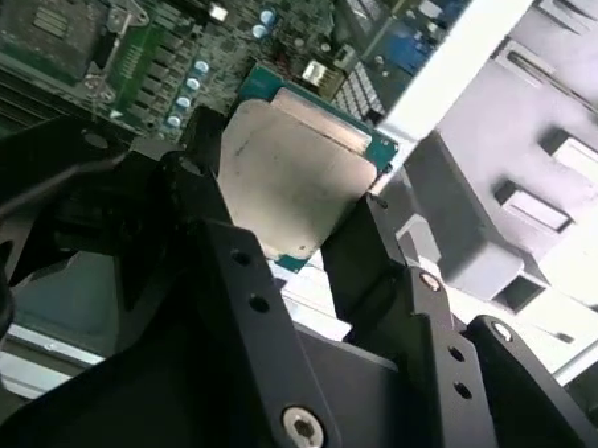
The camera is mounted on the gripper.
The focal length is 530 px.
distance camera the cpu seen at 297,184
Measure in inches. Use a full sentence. The z-distance from the camera to the cpu seen at 297,184 is 5.8 in.
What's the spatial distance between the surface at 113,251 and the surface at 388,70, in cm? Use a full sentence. The Euclidean distance from the surface at 113,251 to the surface at 388,70 measures 14.7 cm.
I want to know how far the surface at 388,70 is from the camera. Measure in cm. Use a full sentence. The range from the camera to the surface at 388,70 is 21.3 cm.
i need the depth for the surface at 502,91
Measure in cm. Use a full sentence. Measured from the camera, the surface at 502,91 is 35.3 cm away.
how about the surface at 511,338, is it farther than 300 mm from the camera no
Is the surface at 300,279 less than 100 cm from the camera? yes
